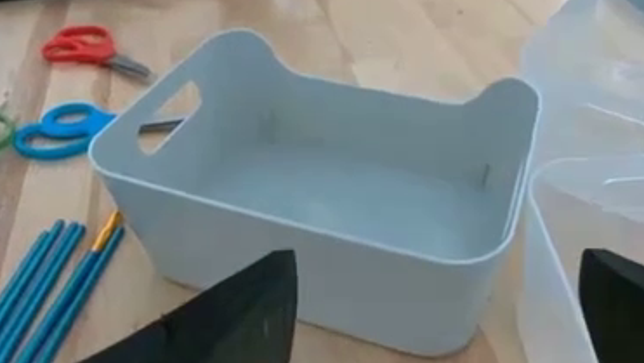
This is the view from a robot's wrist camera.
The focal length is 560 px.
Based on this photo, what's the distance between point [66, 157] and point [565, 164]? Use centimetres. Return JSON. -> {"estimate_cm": 31.2}
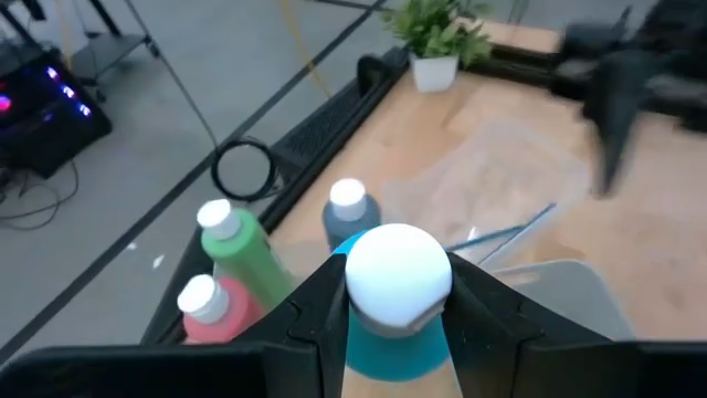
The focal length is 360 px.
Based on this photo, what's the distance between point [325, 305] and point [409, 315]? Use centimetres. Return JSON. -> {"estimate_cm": 2.3}
